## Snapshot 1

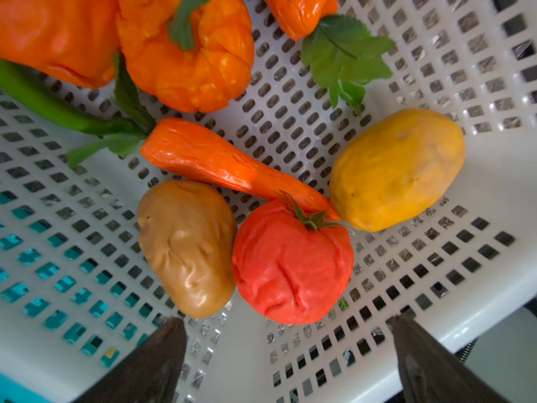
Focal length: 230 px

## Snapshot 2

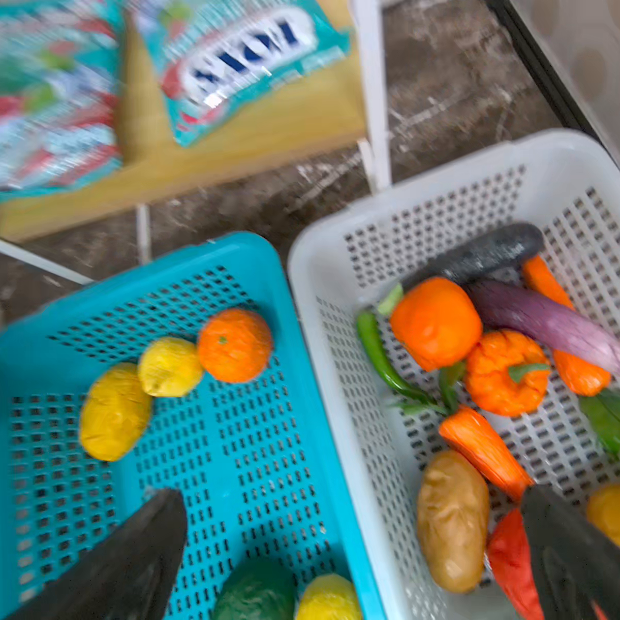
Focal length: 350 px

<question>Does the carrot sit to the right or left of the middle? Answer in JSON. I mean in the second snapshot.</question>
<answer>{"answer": "right"}</answer>
